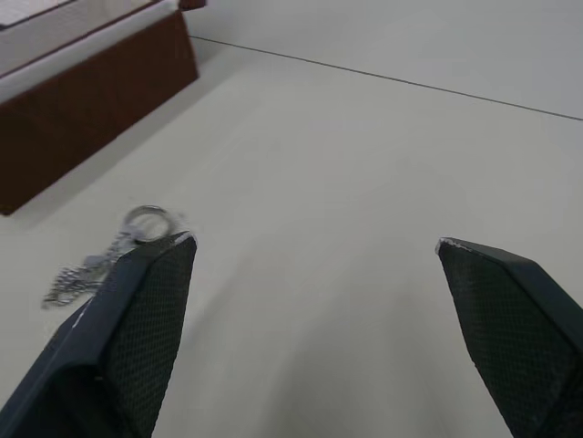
Looking through the camera, the spot at pixel [69, 43] is about 20.4 cm away.
Looking through the camera, the spot at pixel [134, 25] is about 22.9 cm away.
Looking through the camera, the spot at pixel [338, 399] is about 11.1 cm away.
Looking through the camera, the spot at pixel [253, 368] is about 12.2 cm away.
Looking through the camera, the spot at pixel [363, 76] is about 25.9 cm away.
Looking through the camera, the spot at pixel [25, 80] is about 18.6 cm away.
The straight-line distance between the spot at pixel [134, 25] and the spot at pixel [69, 43] is 4.3 cm.
The Euclidean distance from the spot at pixel [107, 242] to the spot at pixel [338, 399] measures 12.8 cm.
